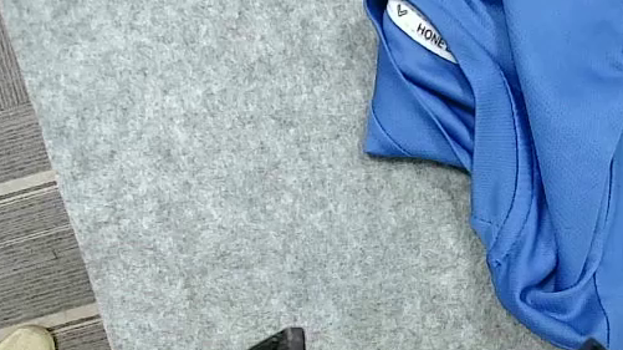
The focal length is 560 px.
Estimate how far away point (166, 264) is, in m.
0.263
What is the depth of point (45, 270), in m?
1.000
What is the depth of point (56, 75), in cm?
26.3
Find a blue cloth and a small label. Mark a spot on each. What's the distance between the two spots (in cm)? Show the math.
Blue cloth: pixel (586, 112), depth: about 22.1 cm
Small label: pixel (404, 15), depth: about 22.9 cm
Offset in the image plane: about 8.1 cm
Depth offset = 22.9 - 22.1 = 0.8 cm
Distance = sqrt(offset in the image plane^2 + depth offset^2) = sqrt(8.1^2 + 0.8^2) = 8.1 cm
